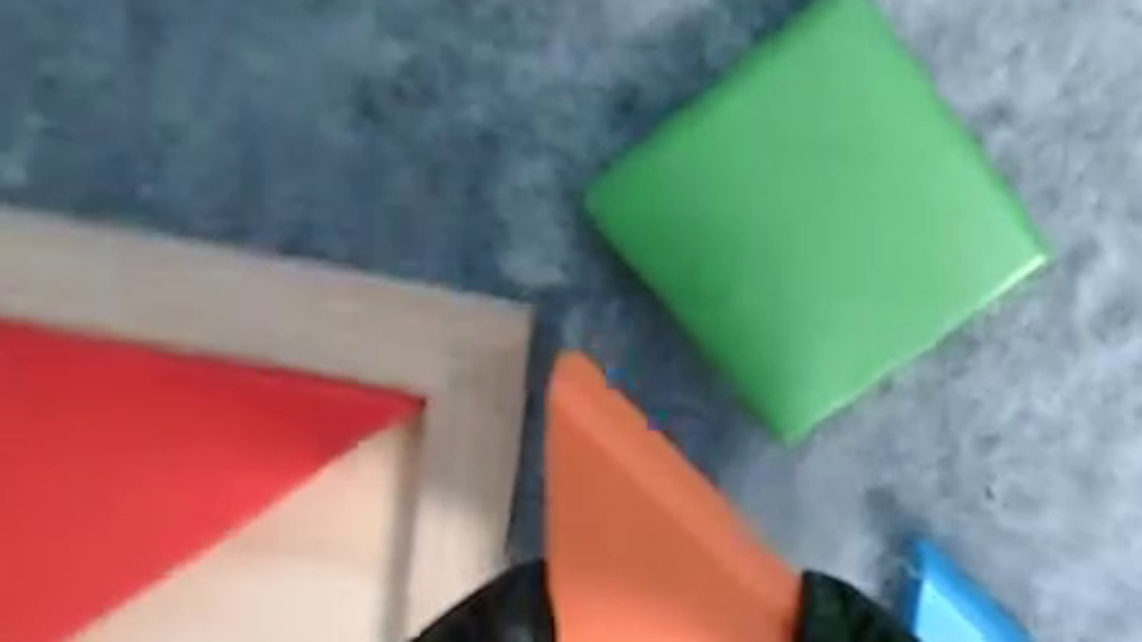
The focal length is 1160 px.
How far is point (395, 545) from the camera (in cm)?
14.2
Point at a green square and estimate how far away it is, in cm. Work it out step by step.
Position in the image: (818, 248)
Opposite edges: (680, 321), (954, 114)
Size in pixels = √((954 - 680)² + (321 - 114)²) = 343 px
Real size ≈ 3.5 cm
Depth = focal length × real size / size in pixels = 1160 × 3.5 / 343 = 11.8 cm
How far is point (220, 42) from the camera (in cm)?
12.4
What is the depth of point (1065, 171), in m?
0.126
